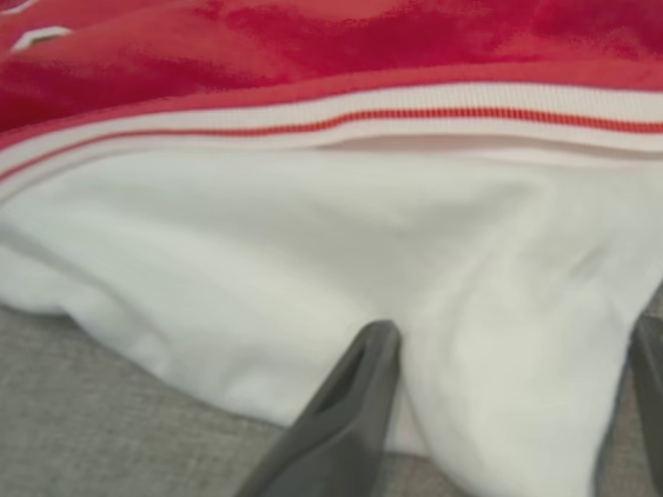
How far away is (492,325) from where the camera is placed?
9.0 cm

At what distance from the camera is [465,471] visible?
80mm

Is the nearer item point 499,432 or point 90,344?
point 499,432

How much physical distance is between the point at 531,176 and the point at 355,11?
2.26 inches

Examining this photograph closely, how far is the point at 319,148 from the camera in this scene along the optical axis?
115 millimetres

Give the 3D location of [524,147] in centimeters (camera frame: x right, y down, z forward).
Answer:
(3.6, -2.0, 10.7)

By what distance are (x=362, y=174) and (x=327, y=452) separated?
0.165 feet

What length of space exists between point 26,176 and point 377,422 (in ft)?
0.267

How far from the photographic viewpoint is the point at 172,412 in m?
0.106

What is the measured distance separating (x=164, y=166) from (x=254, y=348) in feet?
0.123

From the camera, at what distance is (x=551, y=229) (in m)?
0.094

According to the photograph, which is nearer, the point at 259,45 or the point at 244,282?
the point at 244,282

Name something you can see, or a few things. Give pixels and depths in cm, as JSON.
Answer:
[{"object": "white sleeve", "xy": [399, 257], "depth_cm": 10.3}]

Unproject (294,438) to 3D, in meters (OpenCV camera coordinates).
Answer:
(-0.005, 0.025, 0.080)

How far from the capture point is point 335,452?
0.253 feet

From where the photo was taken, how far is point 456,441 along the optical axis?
0.083 meters

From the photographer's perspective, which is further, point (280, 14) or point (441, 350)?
point (280, 14)

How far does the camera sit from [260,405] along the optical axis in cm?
10.2
